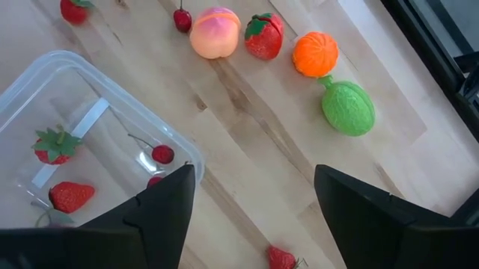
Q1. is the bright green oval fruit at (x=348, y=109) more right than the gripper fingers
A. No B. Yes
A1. B

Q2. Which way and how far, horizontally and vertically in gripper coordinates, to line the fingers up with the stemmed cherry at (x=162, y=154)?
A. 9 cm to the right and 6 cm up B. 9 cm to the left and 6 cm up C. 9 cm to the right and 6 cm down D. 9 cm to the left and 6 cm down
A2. D

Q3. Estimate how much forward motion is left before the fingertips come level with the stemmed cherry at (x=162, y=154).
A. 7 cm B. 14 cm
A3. B

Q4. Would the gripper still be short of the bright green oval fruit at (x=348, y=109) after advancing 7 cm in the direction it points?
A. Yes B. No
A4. A

